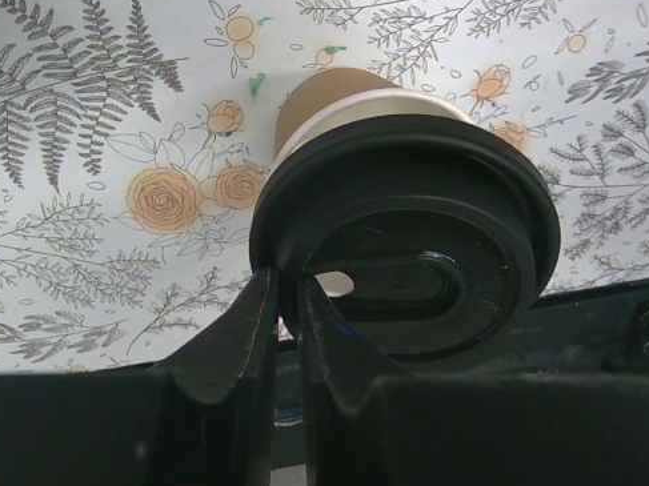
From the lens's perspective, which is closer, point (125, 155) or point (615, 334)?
point (125, 155)

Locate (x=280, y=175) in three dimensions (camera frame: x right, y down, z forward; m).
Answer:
(-0.012, -0.018, 0.138)

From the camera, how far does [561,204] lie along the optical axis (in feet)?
1.07

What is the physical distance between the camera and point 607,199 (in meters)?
0.33

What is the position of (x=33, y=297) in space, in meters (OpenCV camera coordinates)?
(-0.170, 0.032, 0.296)

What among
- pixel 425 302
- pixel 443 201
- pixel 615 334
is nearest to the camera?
pixel 443 201

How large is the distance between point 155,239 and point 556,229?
21.4 centimetres

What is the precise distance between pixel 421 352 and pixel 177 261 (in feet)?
0.58

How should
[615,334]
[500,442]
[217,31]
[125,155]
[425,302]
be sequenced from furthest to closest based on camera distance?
[615,334]
[125,155]
[217,31]
[425,302]
[500,442]

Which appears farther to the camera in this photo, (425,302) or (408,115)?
(425,302)

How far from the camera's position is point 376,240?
0.14 m

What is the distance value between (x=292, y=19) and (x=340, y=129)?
13.3 cm

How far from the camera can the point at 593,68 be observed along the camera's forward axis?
281 mm

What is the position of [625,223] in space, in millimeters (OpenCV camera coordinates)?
(192, -13, 343)

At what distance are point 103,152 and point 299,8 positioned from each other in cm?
12.0

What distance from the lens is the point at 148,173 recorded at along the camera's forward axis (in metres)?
0.27

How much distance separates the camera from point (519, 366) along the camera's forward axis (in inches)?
15.66

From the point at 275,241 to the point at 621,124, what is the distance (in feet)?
0.82

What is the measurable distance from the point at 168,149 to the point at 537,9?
19.8cm

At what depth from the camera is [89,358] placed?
1.072 feet

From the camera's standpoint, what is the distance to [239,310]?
110 millimetres

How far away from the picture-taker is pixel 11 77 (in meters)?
0.23

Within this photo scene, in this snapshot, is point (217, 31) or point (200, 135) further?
point (200, 135)
